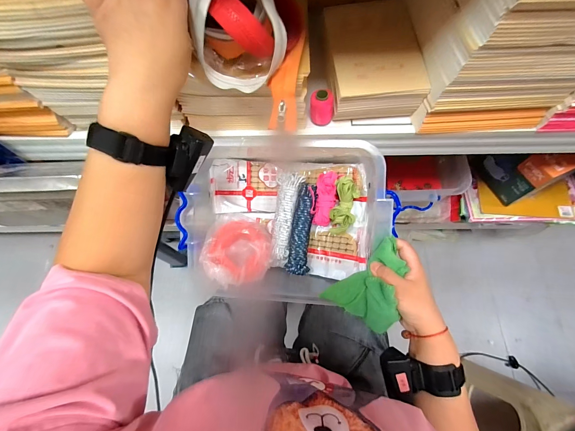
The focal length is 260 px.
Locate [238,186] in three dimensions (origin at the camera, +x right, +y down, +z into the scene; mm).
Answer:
(-90, -54, 492)

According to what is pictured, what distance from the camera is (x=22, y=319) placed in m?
0.213

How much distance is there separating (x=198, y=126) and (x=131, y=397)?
14.26 inches

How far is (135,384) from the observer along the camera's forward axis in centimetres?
22.0

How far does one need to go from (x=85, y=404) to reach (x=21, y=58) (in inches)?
15.77

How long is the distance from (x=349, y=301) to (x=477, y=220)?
54.8 centimetres

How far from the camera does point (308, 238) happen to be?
0.485 metres

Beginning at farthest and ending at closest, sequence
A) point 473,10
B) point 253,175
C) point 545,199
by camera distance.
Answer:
point 545,199, point 253,175, point 473,10

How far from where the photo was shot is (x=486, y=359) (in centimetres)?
88.3

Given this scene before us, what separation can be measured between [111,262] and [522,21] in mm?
471

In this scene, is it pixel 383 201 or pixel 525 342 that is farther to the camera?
pixel 525 342

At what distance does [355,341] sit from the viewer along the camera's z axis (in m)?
0.471

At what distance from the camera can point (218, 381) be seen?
24.9cm

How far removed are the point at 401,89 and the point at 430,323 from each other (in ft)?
1.097

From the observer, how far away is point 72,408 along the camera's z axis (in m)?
0.168

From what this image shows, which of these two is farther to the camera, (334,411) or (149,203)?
(149,203)

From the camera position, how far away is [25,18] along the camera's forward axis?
0.283 m

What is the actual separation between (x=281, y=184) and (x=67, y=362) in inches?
14.48

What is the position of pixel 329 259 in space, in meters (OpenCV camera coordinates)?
(0.074, 0.078, 0.468)

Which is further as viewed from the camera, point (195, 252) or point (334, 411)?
point (195, 252)

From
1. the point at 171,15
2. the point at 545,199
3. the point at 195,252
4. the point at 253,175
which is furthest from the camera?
the point at 545,199

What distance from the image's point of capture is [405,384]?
0.338m

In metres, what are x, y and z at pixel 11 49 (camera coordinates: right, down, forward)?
(-0.328, -0.197, 0.315)
